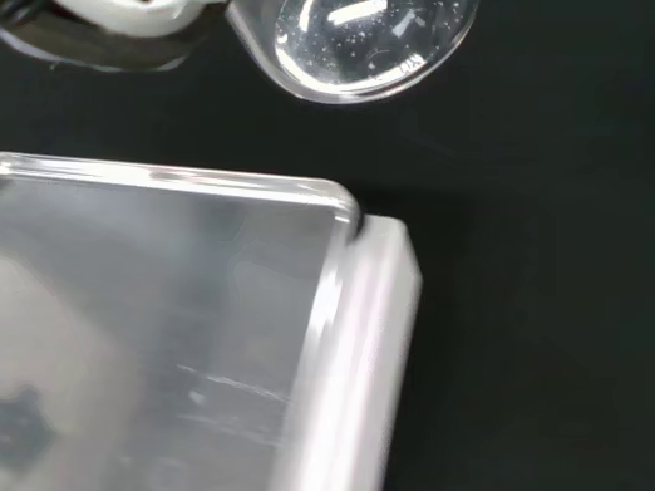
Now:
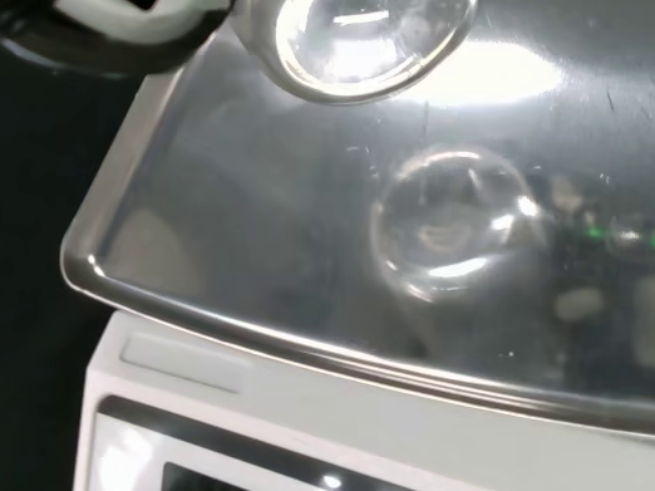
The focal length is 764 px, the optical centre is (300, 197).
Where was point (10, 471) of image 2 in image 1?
out of view
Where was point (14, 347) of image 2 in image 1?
out of view
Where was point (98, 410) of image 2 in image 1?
out of view
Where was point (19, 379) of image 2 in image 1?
out of view
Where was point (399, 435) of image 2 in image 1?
out of view
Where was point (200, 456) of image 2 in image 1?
out of view
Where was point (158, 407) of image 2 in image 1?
out of view
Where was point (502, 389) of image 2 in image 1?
out of view
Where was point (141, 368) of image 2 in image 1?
out of view
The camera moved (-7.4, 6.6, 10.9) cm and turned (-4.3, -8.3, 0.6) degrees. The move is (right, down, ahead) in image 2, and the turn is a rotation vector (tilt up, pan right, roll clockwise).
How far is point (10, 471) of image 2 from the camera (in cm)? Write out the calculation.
In image 1: out of view, so can't triangulate
Estimated depth ≈ 27.7 cm
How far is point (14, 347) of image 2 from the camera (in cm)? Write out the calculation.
In image 1: out of view, so can't triangulate
Estimated depth ≈ 30.4 cm
